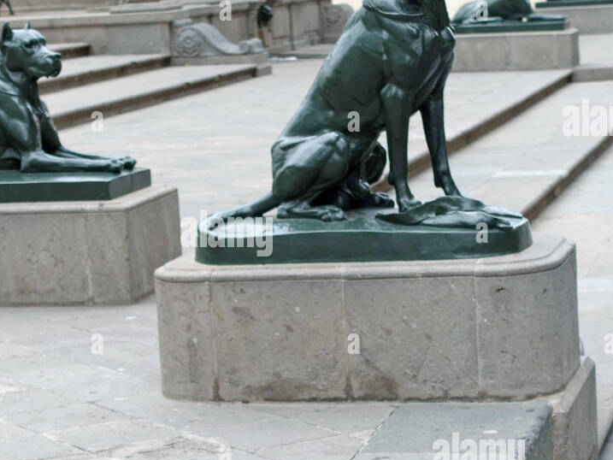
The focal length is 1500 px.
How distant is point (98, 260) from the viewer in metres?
7.14

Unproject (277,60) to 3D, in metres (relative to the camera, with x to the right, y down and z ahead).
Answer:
(-0.40, -2.34, 20.79)

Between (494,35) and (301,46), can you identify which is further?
(301,46)

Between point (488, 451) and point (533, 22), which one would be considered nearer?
point (488, 451)

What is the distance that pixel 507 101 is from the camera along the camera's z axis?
49.4ft

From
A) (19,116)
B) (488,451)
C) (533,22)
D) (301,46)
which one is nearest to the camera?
(488,451)

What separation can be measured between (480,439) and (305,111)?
4.93 ft

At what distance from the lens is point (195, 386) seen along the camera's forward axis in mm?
5200

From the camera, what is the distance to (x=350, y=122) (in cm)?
534

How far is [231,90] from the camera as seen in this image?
16672mm

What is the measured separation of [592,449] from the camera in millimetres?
5251

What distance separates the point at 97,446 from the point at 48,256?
267 centimetres

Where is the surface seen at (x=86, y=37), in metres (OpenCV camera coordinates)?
(-2.64, -2.32, 18.01)

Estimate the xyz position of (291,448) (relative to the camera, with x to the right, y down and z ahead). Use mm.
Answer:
(-46, 664, 4549)

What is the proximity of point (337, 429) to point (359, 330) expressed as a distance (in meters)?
0.43

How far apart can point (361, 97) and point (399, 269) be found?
0.66 m

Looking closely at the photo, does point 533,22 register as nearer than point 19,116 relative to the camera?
No

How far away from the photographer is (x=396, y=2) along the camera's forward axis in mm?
5102

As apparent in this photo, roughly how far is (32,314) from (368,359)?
2473 millimetres

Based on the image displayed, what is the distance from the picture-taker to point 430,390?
4996 millimetres

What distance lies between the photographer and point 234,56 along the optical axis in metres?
18.3

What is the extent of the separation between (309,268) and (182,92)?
10996 mm

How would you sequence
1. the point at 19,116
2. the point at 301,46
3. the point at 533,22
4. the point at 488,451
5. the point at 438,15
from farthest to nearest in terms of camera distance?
the point at 301,46
the point at 533,22
the point at 19,116
the point at 438,15
the point at 488,451
